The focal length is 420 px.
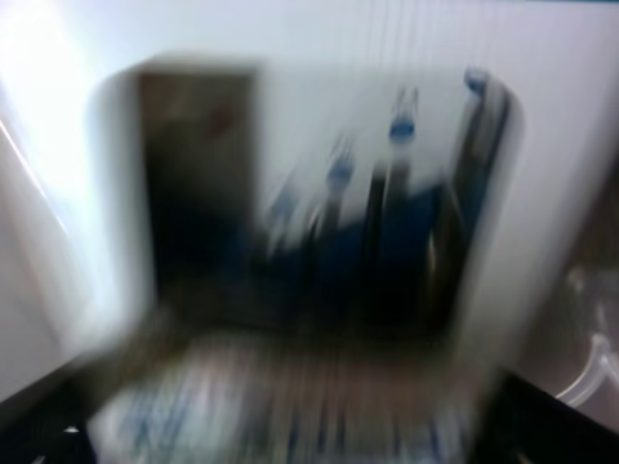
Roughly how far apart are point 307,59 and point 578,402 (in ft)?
0.411

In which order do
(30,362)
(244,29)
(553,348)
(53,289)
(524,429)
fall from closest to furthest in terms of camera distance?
(524,429), (244,29), (553,348), (53,289), (30,362)

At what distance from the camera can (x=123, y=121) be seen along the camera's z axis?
0.122 meters

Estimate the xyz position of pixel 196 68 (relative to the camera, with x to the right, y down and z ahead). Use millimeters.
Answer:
(-31, -45, 111)

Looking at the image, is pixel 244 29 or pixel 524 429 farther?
pixel 244 29

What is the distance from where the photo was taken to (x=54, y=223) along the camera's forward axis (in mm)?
144

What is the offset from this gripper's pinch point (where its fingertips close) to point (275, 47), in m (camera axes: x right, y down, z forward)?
(0.000, -0.081, 0.010)

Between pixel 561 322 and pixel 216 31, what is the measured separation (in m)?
0.120

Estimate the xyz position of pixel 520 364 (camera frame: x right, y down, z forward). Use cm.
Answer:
(6.1, 3.9, 12.8)

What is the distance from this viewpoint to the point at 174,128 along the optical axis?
0.393 ft

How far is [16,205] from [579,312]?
184 mm

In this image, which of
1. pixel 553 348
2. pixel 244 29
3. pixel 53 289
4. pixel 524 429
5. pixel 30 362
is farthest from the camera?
pixel 30 362

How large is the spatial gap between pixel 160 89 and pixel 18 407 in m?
0.087

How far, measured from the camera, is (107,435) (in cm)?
8.4

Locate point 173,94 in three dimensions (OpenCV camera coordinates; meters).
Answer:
(-0.039, -0.039, 0.116)

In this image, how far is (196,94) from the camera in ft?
0.376

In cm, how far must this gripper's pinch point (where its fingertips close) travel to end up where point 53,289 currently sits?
11.5

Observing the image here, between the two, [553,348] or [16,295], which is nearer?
[553,348]

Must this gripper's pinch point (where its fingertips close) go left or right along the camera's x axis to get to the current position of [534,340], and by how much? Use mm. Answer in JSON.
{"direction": "right", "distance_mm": 72}

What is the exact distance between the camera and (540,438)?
0.067 metres

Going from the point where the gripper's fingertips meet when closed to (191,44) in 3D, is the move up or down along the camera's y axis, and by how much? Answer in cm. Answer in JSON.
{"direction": "up", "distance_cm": 8.4}

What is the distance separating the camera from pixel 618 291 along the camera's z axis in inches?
4.42

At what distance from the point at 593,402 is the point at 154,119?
0.503ft

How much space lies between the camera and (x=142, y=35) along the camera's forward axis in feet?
0.352

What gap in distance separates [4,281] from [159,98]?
114 mm

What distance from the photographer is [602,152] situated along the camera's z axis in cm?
9.8
